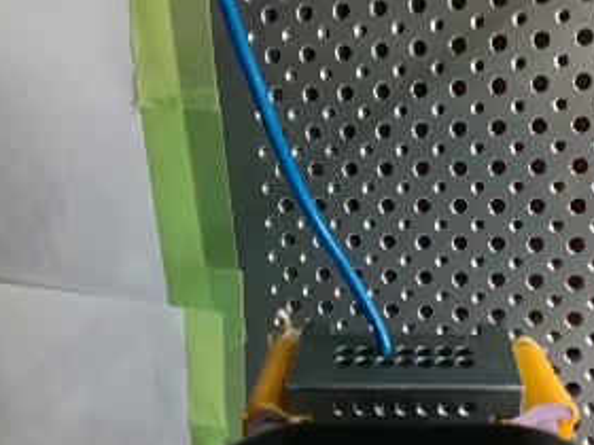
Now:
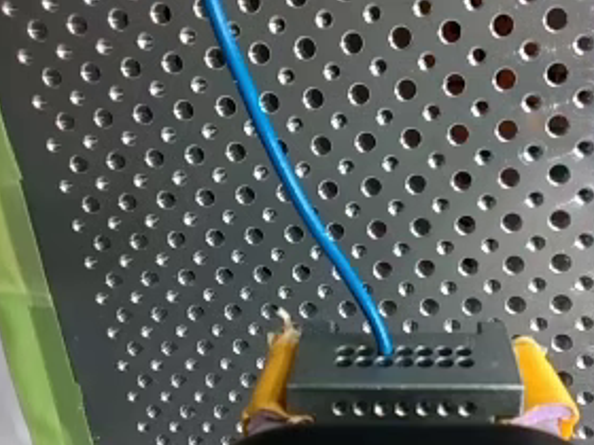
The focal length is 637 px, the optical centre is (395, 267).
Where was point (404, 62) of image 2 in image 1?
[575, 300]
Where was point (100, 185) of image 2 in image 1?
hidden
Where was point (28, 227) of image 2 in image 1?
[241, 379]
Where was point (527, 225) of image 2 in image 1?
out of view
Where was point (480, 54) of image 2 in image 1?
out of view
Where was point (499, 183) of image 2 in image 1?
out of view
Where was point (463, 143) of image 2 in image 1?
out of view
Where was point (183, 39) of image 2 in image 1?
[401, 261]
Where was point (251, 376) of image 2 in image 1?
out of view
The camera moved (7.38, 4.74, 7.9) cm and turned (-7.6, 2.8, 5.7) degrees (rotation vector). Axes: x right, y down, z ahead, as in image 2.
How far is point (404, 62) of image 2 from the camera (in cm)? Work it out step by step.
Same point in image 1: (575, 300)
Lens distortion: small
With the camera's turn undone = (575, 300) rotated by (7.6, -2.8, -5.7) degrees = (541, 199)
Shift in x = 541 - 404 = 137 px
Pixels from centre = 541 - 395 = 146 px
Depth = (focal length * move right - pixels from centre * move ahead) / shift = (637 * 7.38 - 146 * 7.9) / 137 = (4701.06 - 1153.4) / 137 = 3547.66 / 137 = 25.9 cm
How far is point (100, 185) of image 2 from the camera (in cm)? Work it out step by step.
Same point in image 1: hidden, so can't triangulate
Depth by eye ~ 30.8 cm
